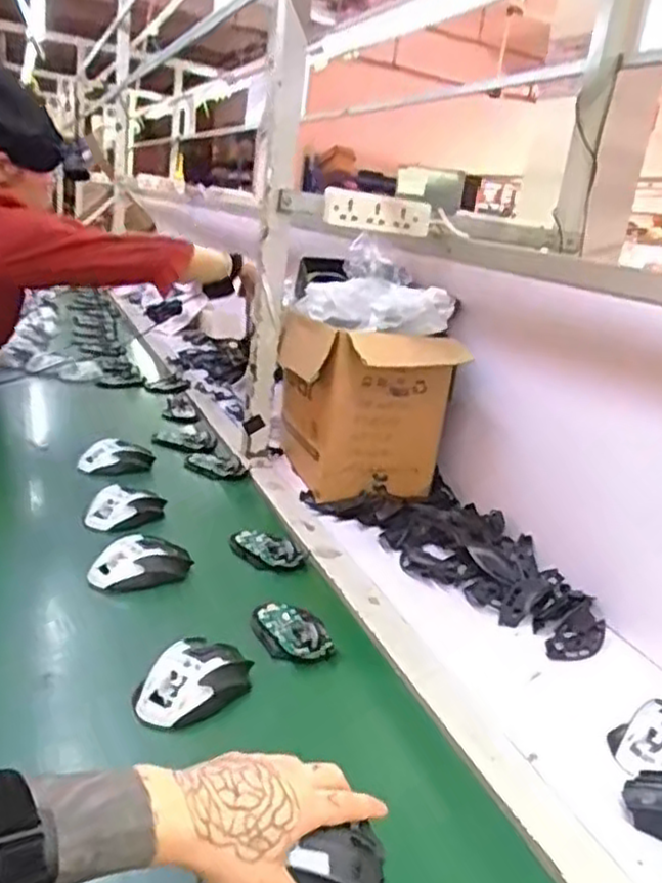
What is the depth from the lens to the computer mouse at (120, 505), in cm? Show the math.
Opposite edges: (90, 501), (162, 517)
Physical size across the view ≈ 9.7 cm
Size in the image = √((162 - 90)² + (517 - 501)²) = 74 px
Focal length ≈ 750 px
Distance = focal length · physical size / size in the image = 750 · 9.7 / 74 = 98.3 cm
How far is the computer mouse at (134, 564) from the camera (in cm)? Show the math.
Opposite edges: (86, 575), (192, 559)
Physical size across the view ≈ 12.1 cm
Size in the image = √((192 - 86)² + (575 - 559)²) = 107 px
Distance = focal length · physical size / size in the image = 750 · 12.1 / 107 = 84.8 cm
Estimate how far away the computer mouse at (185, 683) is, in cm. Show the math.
Opposite edges: (137, 718), (238, 650)
Physical size across the view ≈ 10.8 cm
Size in the image = √((238 - 137)² + (718 - 650)²) = 122 px
Distance = focal length · physical size / size in the image = 750 · 10.8 / 122 = 66.4 cm
